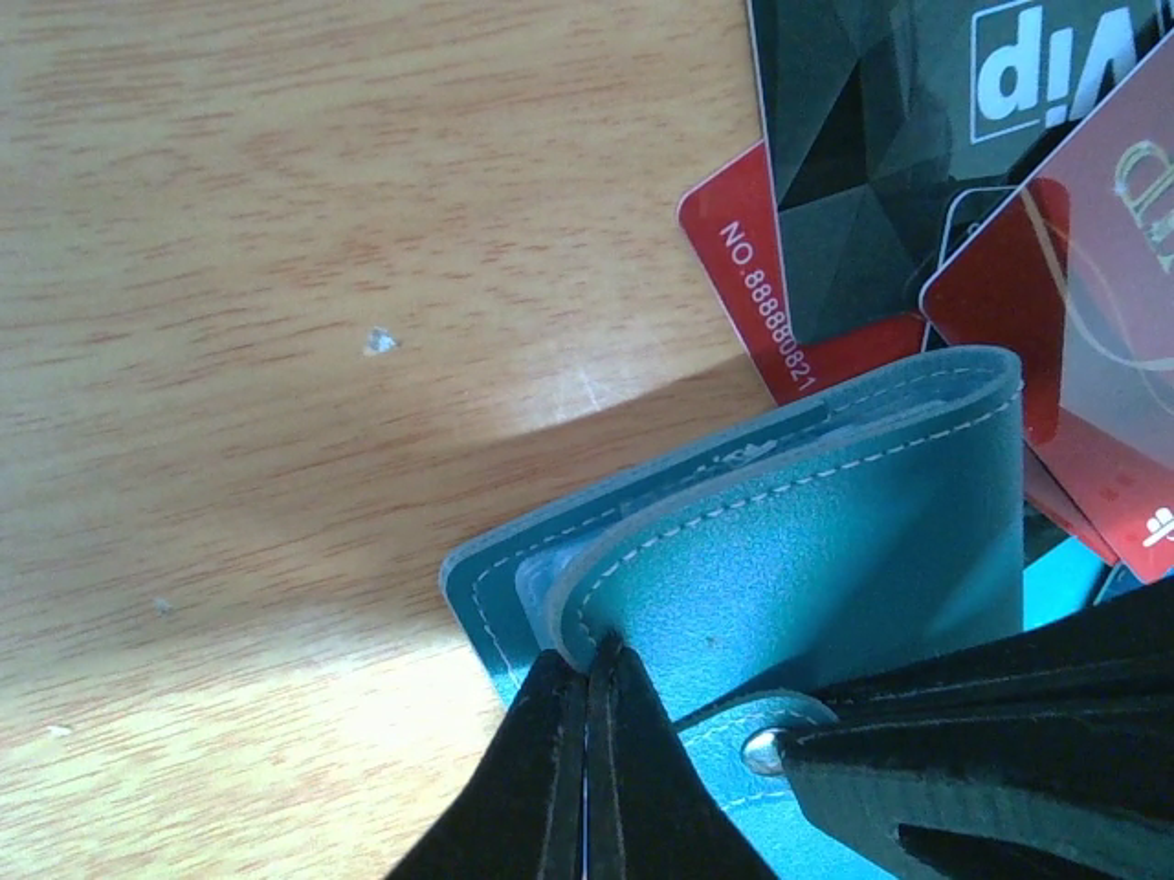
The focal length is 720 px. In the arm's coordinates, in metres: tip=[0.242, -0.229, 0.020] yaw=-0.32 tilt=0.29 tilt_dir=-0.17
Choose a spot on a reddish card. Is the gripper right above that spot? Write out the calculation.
Reddish card: at (727, 219)
Going straight down, the gripper lands at: (561, 627)
Error right in the picture ≈ 0.021 m
Error up in the picture ≈ 0.058 m
Picture right, in the arm's axes = (cos(yaw), sin(yaw)) = (cos(-0.32), sin(-0.32)) = (0.949, -0.315)
Picture up, in the arm's axes = (-sin(yaw), cos(yaw)) = (0.315, 0.949)
Move = error right * picture right + error up * picture up = 0.021 * (0.949, -0.315) + 0.058 * (0.315, 0.949) = (0.038, 0.048) m
New position = tip + move = (0.242, -0.229) + (0.038, 0.048) = (0.280, -0.181) m
Length of the move = sqrt(0.038^2 + 0.048^2) = 0.061 m
Lined up (within 0.02 m)? 0.061 >= 0.02, so no
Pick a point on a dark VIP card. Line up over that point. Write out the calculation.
Dark VIP card: at (903, 105)
Going straight down, the gripper lands at: (561, 627)
Error right in the picture ≈ 0.042 m
Error up in the picture ≈ 0.071 m
Picture right, in the arm's axes = (cos(yaw), sin(yaw)) = (cos(-0.32), sin(-0.32)) = (0.949, -0.315)
Picture up, in the arm's axes = (-sin(yaw), cos(yaw)) = (0.315, 0.949)
Move = error right * picture right + error up * picture up = 0.042 * (0.949, -0.315) + 0.071 * (0.315, 0.949) = (0.062, 0.054) m
New position = tip + move = (0.242, -0.229) + (0.062, 0.054) = (0.304, -0.175) m
Length of the move = sqrt(0.062^2 + 0.054^2) = 0.082 m
Lined up before the move (within 0.02 m)? 0.082 >= 0.02, so no
